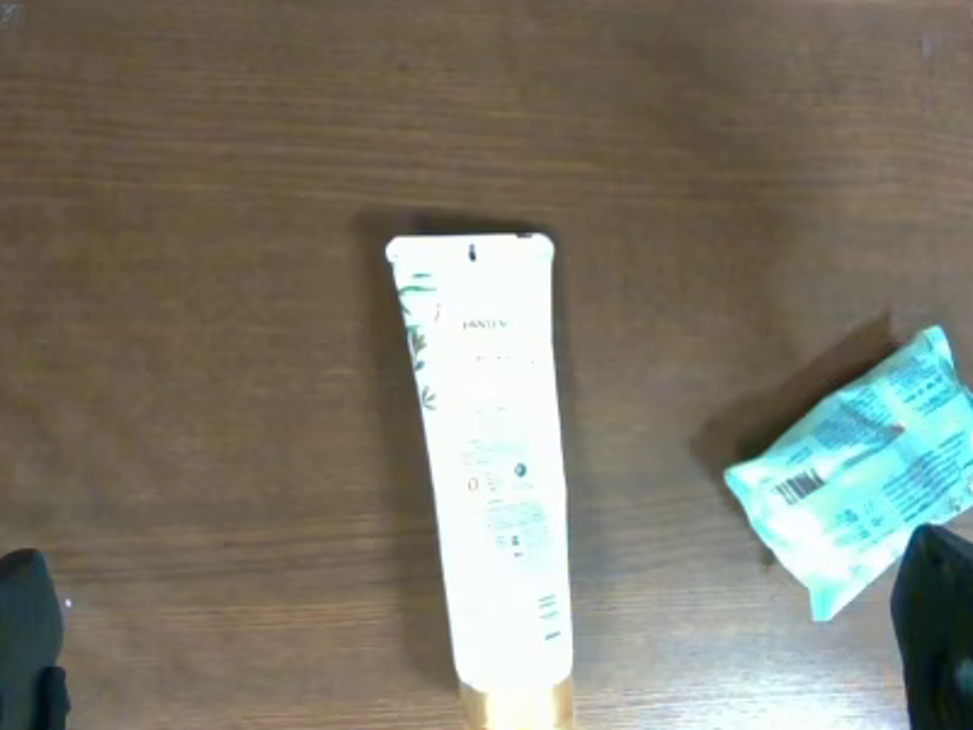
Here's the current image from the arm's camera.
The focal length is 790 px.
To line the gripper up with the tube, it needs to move 0.7 cm right.
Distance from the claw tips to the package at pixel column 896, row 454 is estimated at 32.8 cm.
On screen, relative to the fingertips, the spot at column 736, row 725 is lower.
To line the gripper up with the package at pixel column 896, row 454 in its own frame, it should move 19.8 cm right and 14.2 cm down.
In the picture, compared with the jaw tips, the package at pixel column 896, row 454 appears higher.
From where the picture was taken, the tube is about 34.1 cm away.
